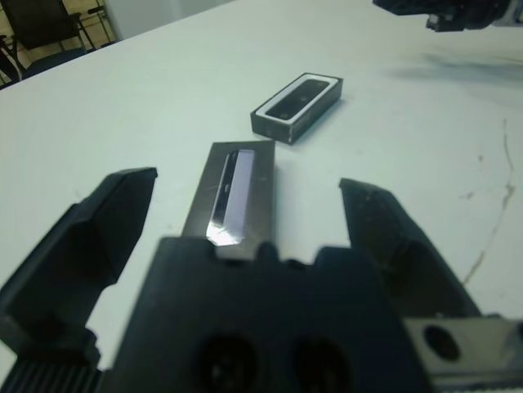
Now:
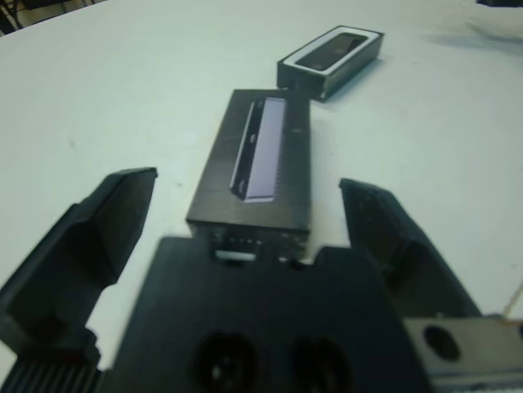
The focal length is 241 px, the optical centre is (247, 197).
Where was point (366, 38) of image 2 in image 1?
[327, 84]
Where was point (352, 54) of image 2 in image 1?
[314, 101]
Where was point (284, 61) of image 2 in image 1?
[256, 112]
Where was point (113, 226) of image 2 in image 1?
on the gripper
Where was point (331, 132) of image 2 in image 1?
[297, 172]
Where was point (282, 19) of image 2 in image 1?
[259, 63]
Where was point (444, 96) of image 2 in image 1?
[396, 132]
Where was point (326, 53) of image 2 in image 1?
[292, 102]
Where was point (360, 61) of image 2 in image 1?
[323, 106]
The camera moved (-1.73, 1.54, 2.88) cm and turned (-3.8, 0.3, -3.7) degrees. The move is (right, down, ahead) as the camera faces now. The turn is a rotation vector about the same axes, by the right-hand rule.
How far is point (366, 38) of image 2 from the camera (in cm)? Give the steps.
Same point in image 1: (327, 84)
Lens distortion: small
Without the rotation = (327, 84) rotated by (3.8, -0.3, 3.7) degrees = (336, 70)
Shift in y = 70 - 38 = 32 px
Pixels from centre = 70 - 197 = -127 px
Depth = (focal length * move down - pixels from centre * move ahead) / shift = (241 * 1.54 - (-127) * 2.88) / 32 = (371.14 - (-365.76)) / 32 = 736.9 / 32 = 23.0 cm
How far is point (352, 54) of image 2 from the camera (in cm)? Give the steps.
Same point in image 1: (314, 101)
Lens distortion: small
Without the rotation = (314, 101) rotated by (3.8, -0.3, 3.7) degrees = (321, 87)
Shift in y = 87 - 54 = 33 px
Pixels from centre = 87 - 197 = -110 px
Depth = (focal length * move down - pixels from centre * move ahead) / shift = (241 * 1.54 - (-110) * 2.88) / 33 = (371.14 - (-316.8)) / 33 = 687.94 / 33 = 20.8 cm
